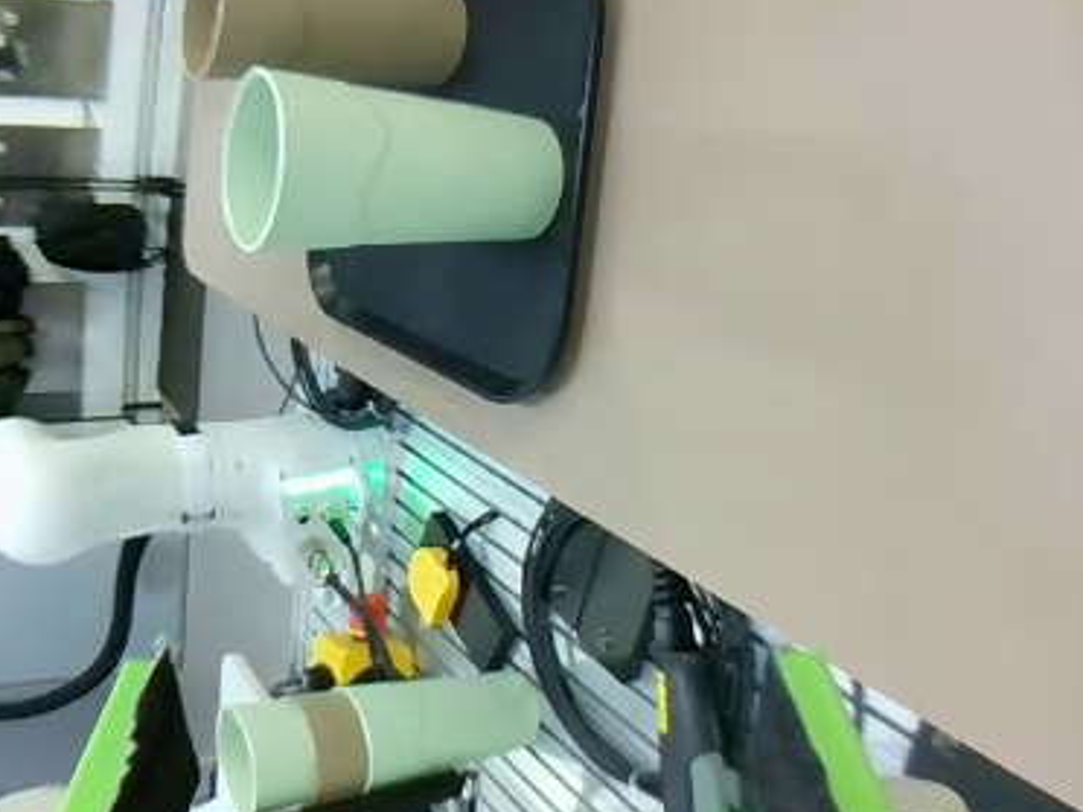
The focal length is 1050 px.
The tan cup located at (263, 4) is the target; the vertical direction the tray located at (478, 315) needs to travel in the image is up.
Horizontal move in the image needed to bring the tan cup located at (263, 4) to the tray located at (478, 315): right.
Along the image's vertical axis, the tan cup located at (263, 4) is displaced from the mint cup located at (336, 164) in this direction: up.
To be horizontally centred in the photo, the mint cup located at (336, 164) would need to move right.
